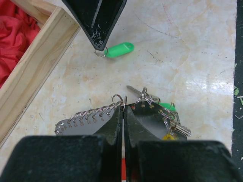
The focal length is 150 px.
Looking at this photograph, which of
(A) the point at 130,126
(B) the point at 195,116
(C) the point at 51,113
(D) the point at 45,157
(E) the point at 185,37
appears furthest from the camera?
(C) the point at 51,113

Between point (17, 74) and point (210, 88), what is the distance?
28.9 cm

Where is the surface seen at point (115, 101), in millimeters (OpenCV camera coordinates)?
(-12, 15, 216)

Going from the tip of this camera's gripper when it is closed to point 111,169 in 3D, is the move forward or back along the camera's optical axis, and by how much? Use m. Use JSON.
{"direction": "back", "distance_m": 0.092}

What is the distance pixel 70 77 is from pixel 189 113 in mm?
202

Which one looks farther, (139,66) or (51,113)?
(51,113)

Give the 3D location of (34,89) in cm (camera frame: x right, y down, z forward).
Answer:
(-17.0, -0.4, 28.0)

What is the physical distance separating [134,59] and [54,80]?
6.28 inches

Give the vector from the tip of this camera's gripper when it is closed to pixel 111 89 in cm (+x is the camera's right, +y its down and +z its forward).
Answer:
(-2.0, -2.2, 7.5)

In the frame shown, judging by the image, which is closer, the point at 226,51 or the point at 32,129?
the point at 226,51

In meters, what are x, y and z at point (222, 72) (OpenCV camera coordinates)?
(0.115, -0.022, 0.171)

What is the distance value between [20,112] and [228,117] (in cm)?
33.3

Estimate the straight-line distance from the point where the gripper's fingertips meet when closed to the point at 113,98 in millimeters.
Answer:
72

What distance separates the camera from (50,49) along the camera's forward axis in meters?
0.266

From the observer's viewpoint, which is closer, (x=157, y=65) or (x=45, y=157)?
(x=45, y=157)

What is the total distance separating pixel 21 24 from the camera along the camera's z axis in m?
0.290

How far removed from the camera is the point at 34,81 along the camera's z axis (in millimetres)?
273

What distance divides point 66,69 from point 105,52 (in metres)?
0.102

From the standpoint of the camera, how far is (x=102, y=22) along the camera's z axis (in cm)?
17.3

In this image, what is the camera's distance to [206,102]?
169 mm

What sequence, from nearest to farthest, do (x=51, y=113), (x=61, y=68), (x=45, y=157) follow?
(x=45, y=157) → (x=51, y=113) → (x=61, y=68)

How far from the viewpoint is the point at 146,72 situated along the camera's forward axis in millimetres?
210

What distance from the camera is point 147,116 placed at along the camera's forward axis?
5.90 inches

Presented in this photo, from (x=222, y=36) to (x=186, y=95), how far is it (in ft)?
0.289

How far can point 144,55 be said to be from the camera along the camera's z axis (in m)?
0.219

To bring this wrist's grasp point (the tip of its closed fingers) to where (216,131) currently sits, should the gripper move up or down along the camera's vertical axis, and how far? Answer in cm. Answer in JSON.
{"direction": "down", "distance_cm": 2.5}

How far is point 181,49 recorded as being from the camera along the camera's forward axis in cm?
19.9
